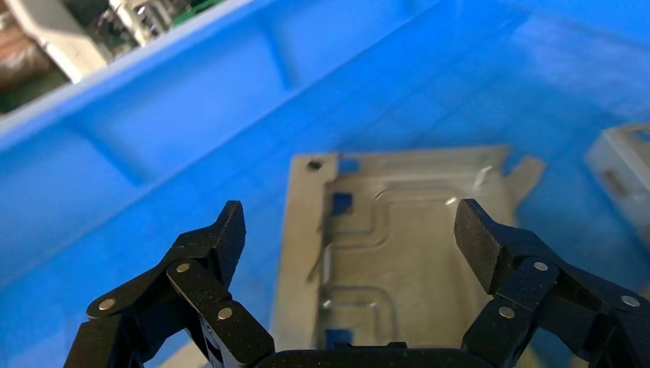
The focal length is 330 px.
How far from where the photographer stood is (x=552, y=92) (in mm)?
289

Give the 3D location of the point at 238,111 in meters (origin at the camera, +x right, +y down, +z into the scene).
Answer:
(-0.082, -0.072, 0.312)

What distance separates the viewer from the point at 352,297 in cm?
21.1

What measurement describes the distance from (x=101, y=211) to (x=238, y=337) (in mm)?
267

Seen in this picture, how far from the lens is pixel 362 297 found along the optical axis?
210 millimetres

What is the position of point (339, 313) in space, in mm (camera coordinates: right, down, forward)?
(9, 78, 205)

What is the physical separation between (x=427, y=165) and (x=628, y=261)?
0.438ft

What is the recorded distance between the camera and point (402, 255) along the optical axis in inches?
8.73

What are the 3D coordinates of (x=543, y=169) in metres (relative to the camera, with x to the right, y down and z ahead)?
(0.164, -0.014, 0.249)

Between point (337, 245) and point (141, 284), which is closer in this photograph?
point (141, 284)

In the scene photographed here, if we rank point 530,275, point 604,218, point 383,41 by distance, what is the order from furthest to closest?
point 383,41 → point 604,218 → point 530,275

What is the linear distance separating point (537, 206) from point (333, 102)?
195 mm

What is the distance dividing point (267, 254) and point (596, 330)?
193mm

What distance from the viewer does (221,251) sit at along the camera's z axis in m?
0.126

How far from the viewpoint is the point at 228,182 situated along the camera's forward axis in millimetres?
291

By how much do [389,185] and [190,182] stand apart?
0.175 meters

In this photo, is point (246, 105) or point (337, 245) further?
point (246, 105)

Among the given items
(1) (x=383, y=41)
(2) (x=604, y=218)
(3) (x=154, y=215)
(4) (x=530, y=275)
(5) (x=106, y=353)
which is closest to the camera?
(5) (x=106, y=353)

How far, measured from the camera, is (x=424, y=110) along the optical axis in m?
0.302

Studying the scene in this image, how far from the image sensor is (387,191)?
0.250 meters

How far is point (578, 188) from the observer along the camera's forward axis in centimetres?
23.6

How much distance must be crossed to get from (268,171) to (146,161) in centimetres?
10.4

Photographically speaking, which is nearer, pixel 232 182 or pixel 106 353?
pixel 106 353
